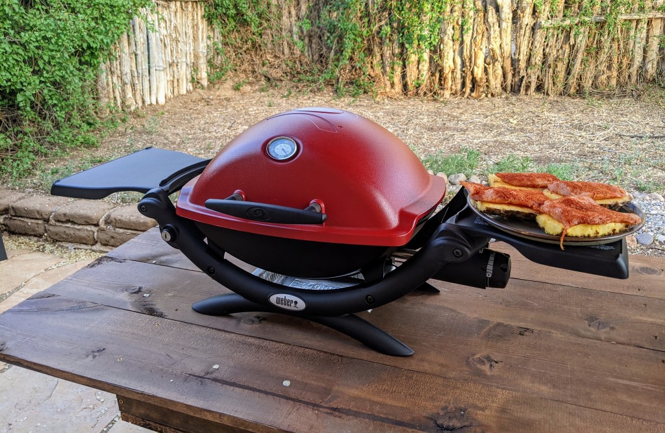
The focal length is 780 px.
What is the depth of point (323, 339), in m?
1.408
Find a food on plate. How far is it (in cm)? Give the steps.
Pixel: (582, 219)
Edge pixels: (537, 216), (641, 221)
Size in pixels = √((641 − 537)² + (221 − 216)²) = 104 px
Real size ≈ 15.9 cm
Depth = focal length × real size / size in pixels = 780 × 15.9 / 104 = 119.2 cm
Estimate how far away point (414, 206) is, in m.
1.303
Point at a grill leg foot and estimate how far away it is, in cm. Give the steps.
Pixel: (333, 323)
Edge pixels: (191, 305), (413, 351)
Size in pixels = √((413 − 191)² + (351 − 305)²) = 227 px
Real size ≈ 40.4 cm
Depth = focal length × real size / size in pixels = 780 × 40.4 / 227 = 138.8 cm
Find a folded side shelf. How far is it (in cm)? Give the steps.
Pixel: (126, 174)
Edge pixels: (50, 193), (203, 158)
Size in pixels = √((203 − 50)² + (193 − 158)²) = 157 px
Real size ≈ 31.2 cm
Depth = focal length × real size / size in pixels = 780 × 31.2 / 157 = 155.0 cm
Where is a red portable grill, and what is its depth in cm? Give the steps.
Pixel: (326, 219)
Edge pixels: (55, 184), (626, 267)
Size in pixels = √((626 − 55)² + (267 − 184)²) = 577 px
Real size ≈ 98.1 cm
Depth = focal length × real size / size in pixels = 780 × 98.1 / 577 = 132.6 cm
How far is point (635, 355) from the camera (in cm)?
134.4
